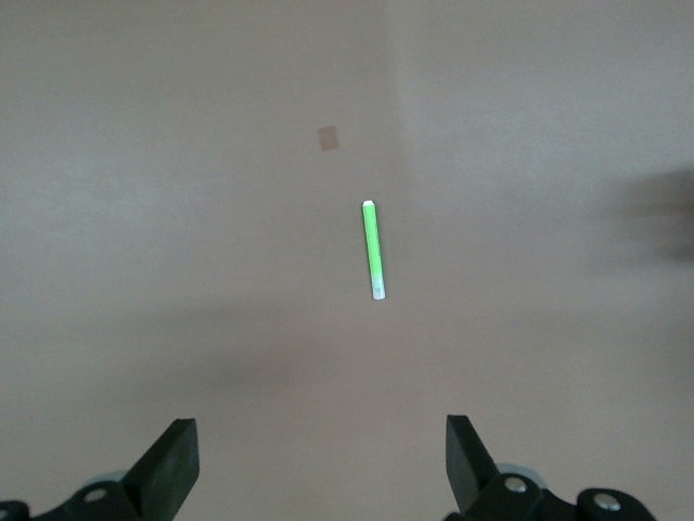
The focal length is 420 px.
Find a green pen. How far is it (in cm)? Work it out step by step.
Position in the image: (367, 206)
Endpoints: (368, 200), (379, 299)
Span in pixels = sqrt((379 - 368)^2 + (299 - 200)^2) = 100 px
Physical span ≈ 13.3 cm
Depth = focal length * physical span / span in pixels = 420 * 13.3 / 100 = 55.9 cm
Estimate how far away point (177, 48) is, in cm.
54.6
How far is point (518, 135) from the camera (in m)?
0.548
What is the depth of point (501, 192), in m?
0.557
